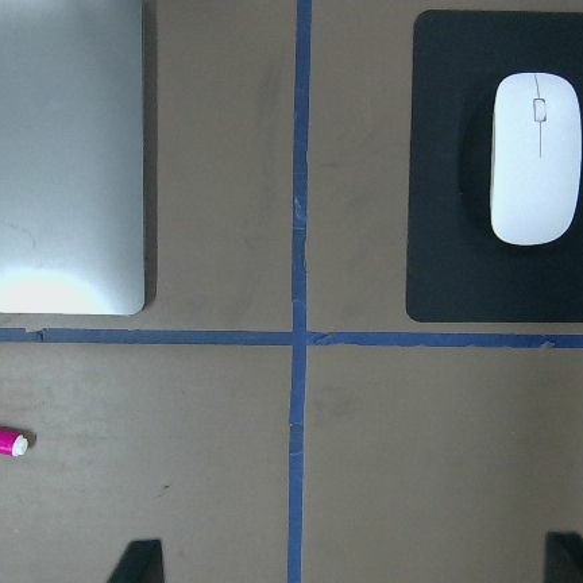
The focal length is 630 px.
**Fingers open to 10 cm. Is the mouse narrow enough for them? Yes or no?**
yes

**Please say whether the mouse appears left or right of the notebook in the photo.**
right

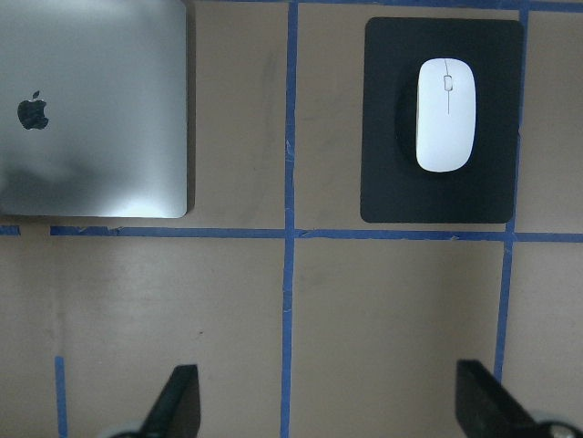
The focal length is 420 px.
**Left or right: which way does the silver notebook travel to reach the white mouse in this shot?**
right

